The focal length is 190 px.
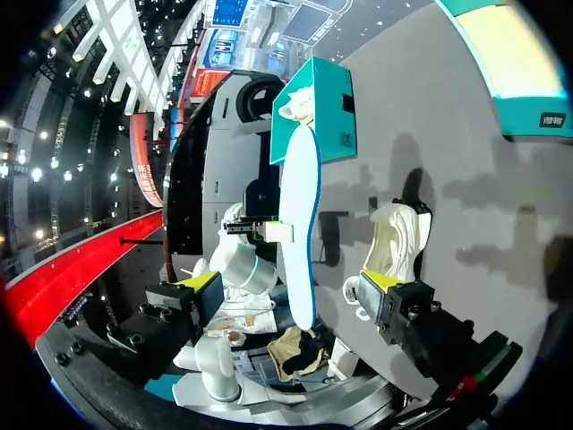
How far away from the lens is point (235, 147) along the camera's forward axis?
255.1cm

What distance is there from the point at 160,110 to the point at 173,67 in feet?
6.069

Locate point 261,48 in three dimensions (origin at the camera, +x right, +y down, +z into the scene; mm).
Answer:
(-850, -4621, 4102)

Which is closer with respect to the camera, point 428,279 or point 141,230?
point 428,279

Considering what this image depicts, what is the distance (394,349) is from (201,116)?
2.996m

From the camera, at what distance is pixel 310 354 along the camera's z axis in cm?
157.0

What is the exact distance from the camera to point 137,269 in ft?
15.339

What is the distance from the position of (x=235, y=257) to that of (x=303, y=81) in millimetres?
608

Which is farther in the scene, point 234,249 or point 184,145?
point 184,145

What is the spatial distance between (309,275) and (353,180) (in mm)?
387

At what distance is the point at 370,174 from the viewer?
0.458 metres

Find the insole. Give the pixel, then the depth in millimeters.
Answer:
[297, 216], 217 millimeters

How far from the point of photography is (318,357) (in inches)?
56.11

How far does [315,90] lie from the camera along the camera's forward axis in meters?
0.432

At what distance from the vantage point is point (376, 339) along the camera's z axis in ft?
1.275

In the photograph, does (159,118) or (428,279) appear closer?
(428,279)

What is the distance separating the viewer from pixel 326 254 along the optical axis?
0.644 m

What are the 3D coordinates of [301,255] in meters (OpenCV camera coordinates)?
(0.012, 0.056, 0.211)
